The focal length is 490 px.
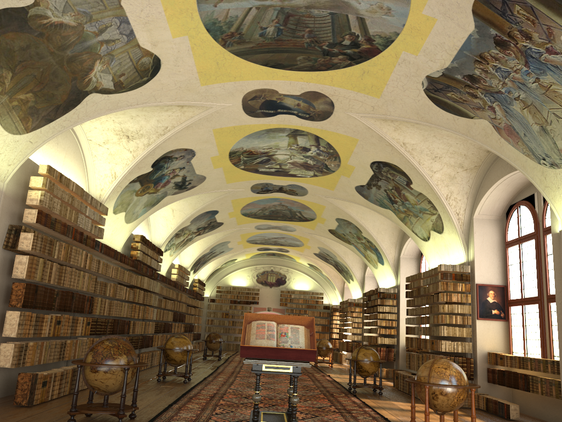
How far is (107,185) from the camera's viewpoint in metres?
14.1

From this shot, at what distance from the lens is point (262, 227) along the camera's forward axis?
2810 centimetres

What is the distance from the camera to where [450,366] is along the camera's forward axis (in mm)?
8399

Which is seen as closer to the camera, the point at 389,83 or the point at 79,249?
the point at 389,83

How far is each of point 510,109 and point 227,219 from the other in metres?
17.1

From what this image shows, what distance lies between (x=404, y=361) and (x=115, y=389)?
15.3 metres

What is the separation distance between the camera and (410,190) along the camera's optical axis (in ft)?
50.3

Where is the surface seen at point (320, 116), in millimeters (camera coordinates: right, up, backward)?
(1069, 2843, -13250)

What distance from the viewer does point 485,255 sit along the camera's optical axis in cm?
1397

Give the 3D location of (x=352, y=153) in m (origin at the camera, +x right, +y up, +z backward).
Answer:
(2.21, 2.10, -15.10)

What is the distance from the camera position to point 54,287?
1230 centimetres

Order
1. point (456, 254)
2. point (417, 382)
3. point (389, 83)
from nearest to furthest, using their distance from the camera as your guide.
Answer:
point (417, 382)
point (389, 83)
point (456, 254)

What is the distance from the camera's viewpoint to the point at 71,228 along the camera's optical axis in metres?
11.5

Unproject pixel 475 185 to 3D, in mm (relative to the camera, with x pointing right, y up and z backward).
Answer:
(5568, 1009, -13925)

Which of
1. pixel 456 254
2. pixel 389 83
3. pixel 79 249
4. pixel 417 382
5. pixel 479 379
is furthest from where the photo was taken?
pixel 456 254

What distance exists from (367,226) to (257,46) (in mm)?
12689

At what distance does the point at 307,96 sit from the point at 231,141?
361cm

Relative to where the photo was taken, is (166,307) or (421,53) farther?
(166,307)

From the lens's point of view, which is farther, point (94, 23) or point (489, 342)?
point (489, 342)

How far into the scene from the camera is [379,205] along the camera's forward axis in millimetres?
18123

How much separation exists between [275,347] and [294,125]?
25.7 ft

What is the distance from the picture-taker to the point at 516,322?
13.1 metres

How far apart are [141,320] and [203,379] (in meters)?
6.59
